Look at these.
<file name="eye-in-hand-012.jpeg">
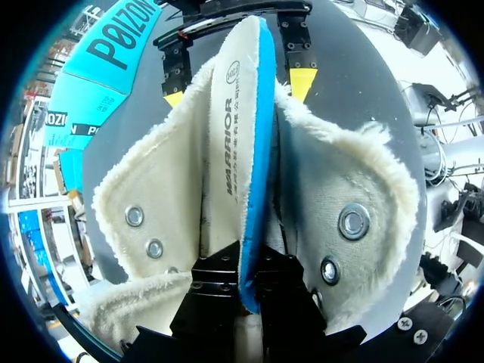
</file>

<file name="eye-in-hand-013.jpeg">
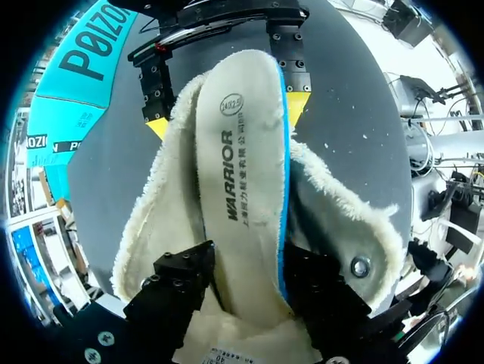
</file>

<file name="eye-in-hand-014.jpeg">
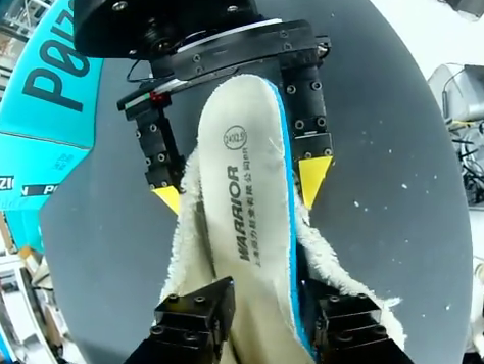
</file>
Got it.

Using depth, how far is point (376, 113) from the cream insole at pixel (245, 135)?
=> about 11.7 cm
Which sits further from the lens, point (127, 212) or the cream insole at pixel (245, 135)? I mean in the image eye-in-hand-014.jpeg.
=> point (127, 212)
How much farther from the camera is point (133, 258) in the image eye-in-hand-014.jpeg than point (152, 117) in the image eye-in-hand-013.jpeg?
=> 10.1 cm
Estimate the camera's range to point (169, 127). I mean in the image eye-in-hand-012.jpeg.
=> about 7.8 cm
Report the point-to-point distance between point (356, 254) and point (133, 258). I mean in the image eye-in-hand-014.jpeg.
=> about 21.1 cm
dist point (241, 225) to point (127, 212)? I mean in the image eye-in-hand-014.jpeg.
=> about 15.4 cm
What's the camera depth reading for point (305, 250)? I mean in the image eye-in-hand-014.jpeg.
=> about 9.7 cm
